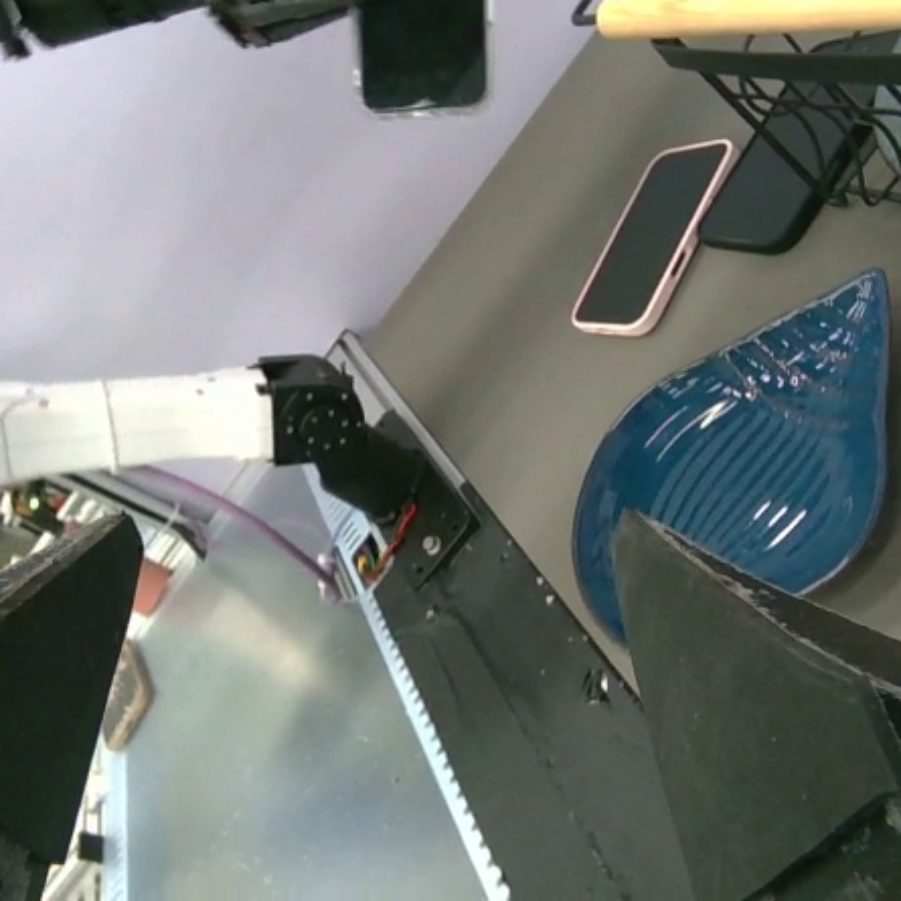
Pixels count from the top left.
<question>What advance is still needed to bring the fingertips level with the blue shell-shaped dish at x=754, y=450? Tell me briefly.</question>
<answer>The blue shell-shaped dish at x=754, y=450: 16.0 centimetres.</answer>
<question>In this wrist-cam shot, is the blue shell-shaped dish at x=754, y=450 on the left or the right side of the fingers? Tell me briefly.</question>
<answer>Going by the photo, right.</answer>
